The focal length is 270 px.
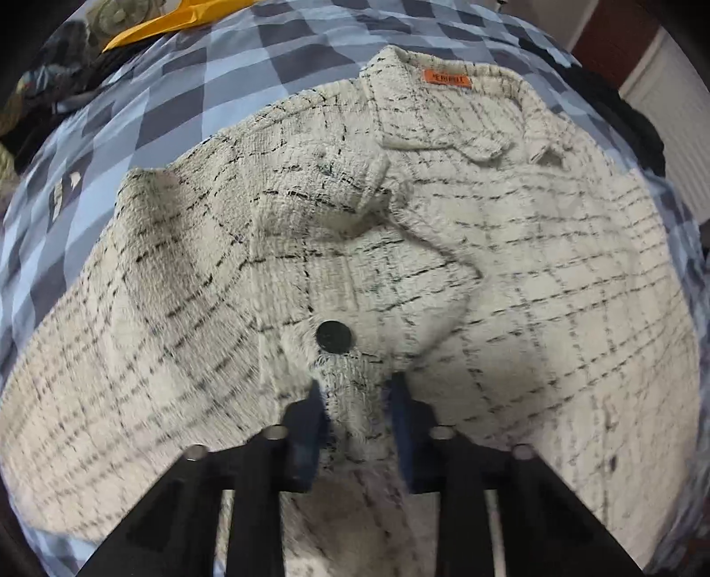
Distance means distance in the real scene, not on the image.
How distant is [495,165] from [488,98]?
126 mm

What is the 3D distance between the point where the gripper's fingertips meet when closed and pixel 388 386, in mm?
18

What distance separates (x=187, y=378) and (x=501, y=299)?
16.5cm

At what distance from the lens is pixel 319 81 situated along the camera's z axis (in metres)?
0.186

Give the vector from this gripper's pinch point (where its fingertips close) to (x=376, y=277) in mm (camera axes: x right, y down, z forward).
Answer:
(9, -49, 3)

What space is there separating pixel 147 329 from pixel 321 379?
0.291 ft

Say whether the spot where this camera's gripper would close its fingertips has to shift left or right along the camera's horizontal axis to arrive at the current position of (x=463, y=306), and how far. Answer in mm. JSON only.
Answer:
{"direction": "right", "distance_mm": 53}

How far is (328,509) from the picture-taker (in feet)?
0.330

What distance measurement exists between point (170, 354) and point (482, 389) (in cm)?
15.3

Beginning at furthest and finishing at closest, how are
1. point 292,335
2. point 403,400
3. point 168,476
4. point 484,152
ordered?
point 484,152 > point 292,335 > point 403,400 > point 168,476

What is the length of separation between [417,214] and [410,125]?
8.2cm

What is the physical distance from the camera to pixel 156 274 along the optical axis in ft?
0.359

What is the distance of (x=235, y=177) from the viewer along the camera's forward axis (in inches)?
5.60

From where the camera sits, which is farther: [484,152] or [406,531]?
[484,152]

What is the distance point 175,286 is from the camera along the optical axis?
0.375 ft

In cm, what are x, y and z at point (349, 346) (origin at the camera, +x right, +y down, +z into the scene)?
(-0.4, 1.7, 11.7)

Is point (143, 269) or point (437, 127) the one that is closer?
point (143, 269)

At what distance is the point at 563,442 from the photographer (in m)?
0.116

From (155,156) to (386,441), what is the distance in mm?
265

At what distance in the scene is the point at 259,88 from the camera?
18.1 centimetres

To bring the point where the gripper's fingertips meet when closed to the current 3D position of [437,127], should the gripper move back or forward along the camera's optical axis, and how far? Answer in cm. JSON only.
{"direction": "forward", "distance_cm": 3.2}

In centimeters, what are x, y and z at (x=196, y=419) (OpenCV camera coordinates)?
(-7.6, 5.2, 10.3)

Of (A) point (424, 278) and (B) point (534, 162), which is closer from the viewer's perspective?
(A) point (424, 278)

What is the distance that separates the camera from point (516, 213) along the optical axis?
6.03 inches

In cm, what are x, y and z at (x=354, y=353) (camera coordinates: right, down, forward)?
(-0.2, 2.0, 11.6)

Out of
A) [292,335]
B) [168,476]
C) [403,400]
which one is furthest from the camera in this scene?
[292,335]

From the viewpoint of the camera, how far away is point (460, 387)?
12.4 centimetres
